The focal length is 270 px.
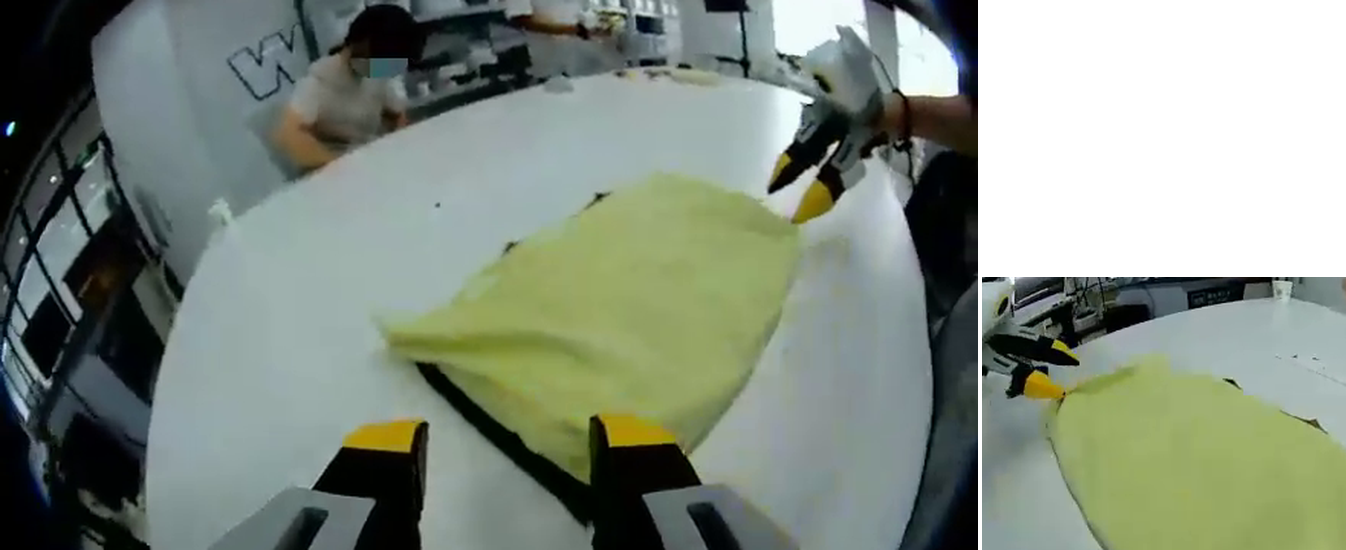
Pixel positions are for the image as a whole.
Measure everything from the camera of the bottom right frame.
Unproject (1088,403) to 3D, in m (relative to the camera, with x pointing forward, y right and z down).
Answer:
(0.346, -0.097, -0.016)

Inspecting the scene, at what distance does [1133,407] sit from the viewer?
1.057ft

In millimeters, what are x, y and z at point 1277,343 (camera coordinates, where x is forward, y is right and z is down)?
(476, 201, -140)

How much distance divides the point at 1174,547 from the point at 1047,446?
0.213 meters

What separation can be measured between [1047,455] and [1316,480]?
273mm

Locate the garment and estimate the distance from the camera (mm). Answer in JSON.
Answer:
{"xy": [1212, 478], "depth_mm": 208}

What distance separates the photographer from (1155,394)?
34.2cm

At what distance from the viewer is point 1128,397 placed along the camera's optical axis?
34.5cm

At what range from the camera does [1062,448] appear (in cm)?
28.8

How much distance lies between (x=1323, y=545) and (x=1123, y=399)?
27.3cm

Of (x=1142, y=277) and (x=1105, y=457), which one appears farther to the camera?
(x=1142, y=277)

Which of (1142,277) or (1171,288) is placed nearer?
(1171,288)

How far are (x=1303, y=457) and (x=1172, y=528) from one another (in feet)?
0.413

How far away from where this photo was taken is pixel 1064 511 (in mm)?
213

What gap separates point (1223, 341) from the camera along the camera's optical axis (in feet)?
1.682

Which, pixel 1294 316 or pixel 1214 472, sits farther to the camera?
pixel 1294 316

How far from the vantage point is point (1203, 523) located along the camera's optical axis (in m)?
0.175

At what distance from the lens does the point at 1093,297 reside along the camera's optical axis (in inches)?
167.68
